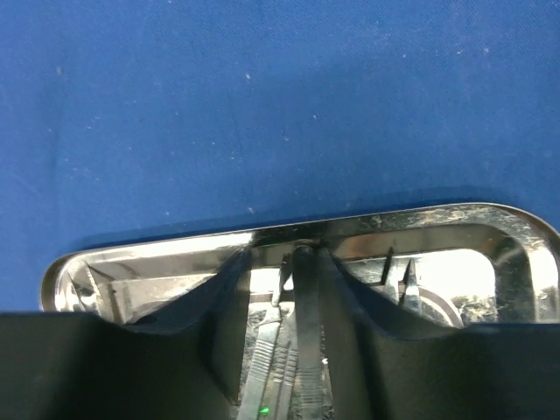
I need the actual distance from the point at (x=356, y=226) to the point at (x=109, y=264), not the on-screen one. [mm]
Approximately 126 millimetres.

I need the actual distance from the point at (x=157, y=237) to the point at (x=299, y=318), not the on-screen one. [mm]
Approximately 78 millimetres.

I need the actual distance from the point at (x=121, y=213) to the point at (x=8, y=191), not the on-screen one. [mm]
Approximately 69 millimetres.

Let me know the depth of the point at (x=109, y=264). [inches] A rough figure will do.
It's 7 inches away.

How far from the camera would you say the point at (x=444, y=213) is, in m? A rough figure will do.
Maybe 0.13 metres.

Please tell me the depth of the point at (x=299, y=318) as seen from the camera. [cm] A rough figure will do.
Around 15 centimetres.

